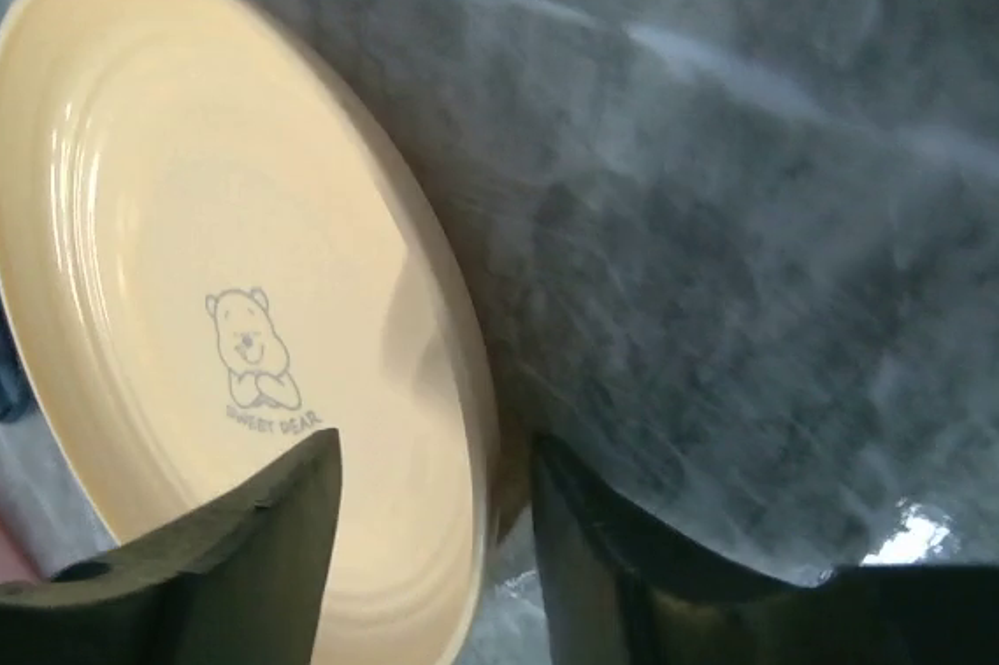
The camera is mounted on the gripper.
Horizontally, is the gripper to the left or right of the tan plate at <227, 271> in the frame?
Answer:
right
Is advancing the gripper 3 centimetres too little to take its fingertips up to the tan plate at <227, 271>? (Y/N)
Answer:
Y
